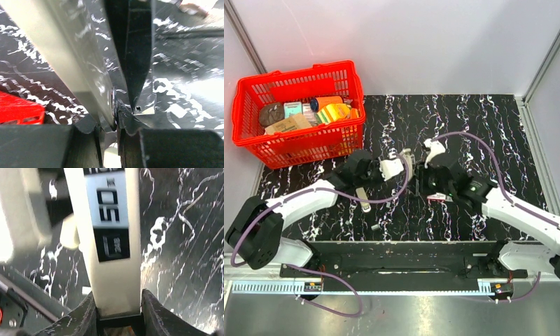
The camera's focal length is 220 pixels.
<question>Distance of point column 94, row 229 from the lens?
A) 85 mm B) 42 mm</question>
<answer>A</answer>
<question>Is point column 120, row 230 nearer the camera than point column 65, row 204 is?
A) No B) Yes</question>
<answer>B</answer>
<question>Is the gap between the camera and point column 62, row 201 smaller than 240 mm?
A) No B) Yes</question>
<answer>B</answer>
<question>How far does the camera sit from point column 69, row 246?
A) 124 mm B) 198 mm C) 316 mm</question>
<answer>C</answer>
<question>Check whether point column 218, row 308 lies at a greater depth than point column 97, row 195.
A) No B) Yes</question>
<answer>B</answer>
